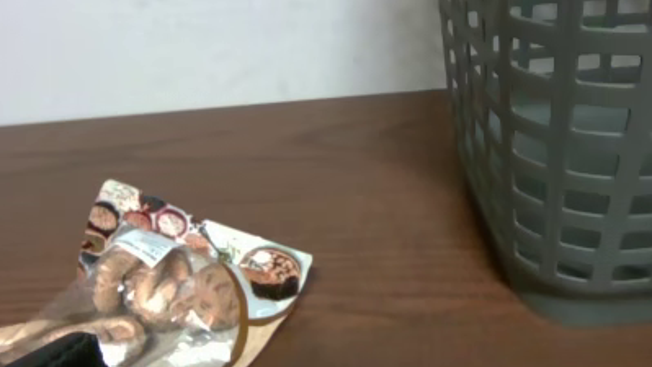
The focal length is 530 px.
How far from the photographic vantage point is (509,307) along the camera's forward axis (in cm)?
31.8

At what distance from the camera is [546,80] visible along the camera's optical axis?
0.214 m

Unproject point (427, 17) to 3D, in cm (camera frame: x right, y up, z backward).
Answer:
(11.0, 18.1, -56.7)

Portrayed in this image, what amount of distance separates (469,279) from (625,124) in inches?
6.21

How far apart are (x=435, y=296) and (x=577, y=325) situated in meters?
0.085

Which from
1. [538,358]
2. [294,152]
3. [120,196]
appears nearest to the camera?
[538,358]

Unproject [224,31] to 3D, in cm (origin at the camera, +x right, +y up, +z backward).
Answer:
(-11.0, 16.7, -58.5)

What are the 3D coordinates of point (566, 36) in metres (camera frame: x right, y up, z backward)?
(0.092, 0.056, -0.196)

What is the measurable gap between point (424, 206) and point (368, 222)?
4.8 cm

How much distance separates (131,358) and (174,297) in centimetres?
23.6

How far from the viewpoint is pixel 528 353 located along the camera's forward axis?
0.947 ft

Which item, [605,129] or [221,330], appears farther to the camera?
[221,330]

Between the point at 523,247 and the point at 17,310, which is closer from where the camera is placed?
the point at 523,247

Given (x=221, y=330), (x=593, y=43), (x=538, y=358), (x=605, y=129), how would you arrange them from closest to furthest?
(x=593, y=43) → (x=605, y=129) → (x=538, y=358) → (x=221, y=330)

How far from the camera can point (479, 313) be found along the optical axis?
317 mm

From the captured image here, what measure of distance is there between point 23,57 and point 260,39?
0.268m

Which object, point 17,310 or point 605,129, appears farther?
point 17,310

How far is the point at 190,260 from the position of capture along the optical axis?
13.07 inches

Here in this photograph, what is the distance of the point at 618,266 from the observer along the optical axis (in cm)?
26.0

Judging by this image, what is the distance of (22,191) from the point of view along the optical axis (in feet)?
1.662

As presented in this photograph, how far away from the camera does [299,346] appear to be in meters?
0.312

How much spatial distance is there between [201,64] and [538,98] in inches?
17.93

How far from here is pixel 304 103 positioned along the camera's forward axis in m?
0.612
